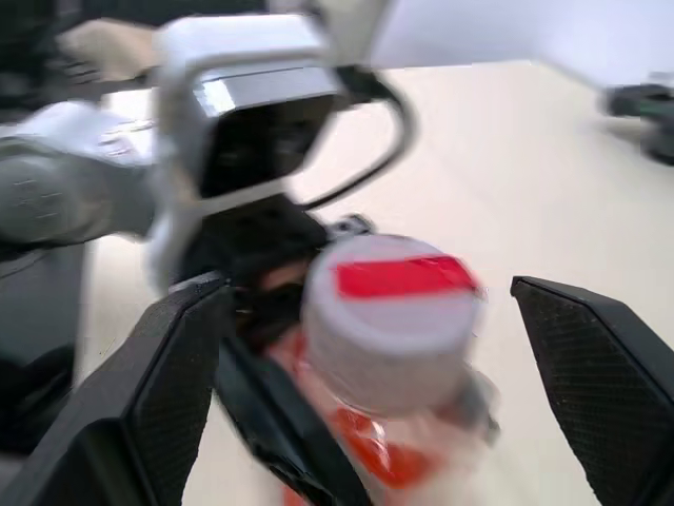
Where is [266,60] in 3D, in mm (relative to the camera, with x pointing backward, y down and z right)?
(-107, -50, -17)

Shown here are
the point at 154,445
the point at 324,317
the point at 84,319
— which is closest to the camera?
the point at 154,445

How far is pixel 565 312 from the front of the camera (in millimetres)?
82

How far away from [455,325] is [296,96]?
0.228 ft

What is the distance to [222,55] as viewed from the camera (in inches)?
3.98

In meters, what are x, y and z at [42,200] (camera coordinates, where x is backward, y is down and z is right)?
(-0.201, -0.026, -0.142)

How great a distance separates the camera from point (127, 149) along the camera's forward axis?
200mm

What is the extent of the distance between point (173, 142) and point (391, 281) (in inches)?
3.00

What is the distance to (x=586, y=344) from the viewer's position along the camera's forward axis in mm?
75

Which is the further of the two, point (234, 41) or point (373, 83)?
point (373, 83)

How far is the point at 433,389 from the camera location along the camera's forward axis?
90mm

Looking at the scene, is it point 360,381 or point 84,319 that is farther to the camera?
point 84,319

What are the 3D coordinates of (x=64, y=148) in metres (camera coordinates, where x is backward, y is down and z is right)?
(-0.196, -0.050, -0.128)

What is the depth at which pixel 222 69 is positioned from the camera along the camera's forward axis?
0.102 metres

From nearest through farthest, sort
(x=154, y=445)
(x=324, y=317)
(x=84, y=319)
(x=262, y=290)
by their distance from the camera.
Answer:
(x=154, y=445) → (x=324, y=317) → (x=262, y=290) → (x=84, y=319)

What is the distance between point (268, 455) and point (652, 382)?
82 millimetres

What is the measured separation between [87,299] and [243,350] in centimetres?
24.9

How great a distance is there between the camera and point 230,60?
0.336 feet

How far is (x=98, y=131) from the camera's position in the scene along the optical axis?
0.208 metres

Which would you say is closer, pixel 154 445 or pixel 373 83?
pixel 154 445

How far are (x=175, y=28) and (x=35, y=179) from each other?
0.466 ft

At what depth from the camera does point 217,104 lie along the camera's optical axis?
3.93 inches

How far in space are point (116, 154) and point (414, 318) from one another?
0.571ft
